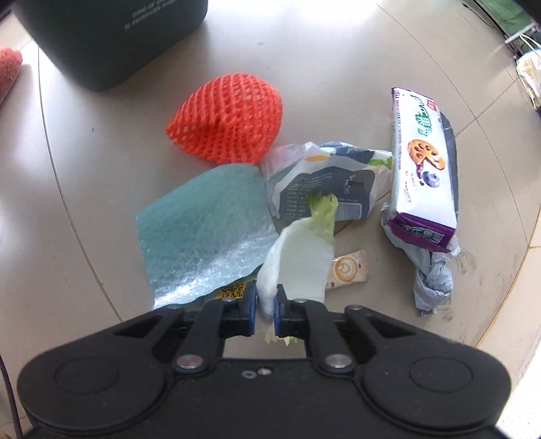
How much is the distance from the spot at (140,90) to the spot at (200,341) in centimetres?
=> 25.4
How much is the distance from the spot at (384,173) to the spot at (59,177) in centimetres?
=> 30.6
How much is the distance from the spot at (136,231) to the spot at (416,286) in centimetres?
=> 25.8
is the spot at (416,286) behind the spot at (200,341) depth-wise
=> Yep.
